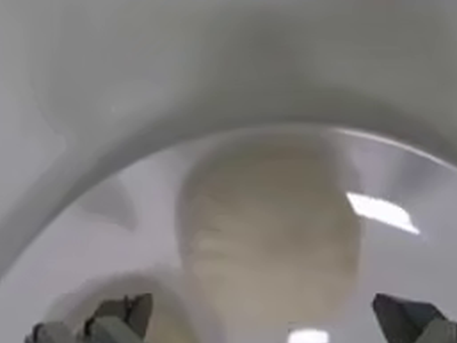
Q1. The baozi — how wide is it in reality? Round it. Spell it out.
A1. three inches

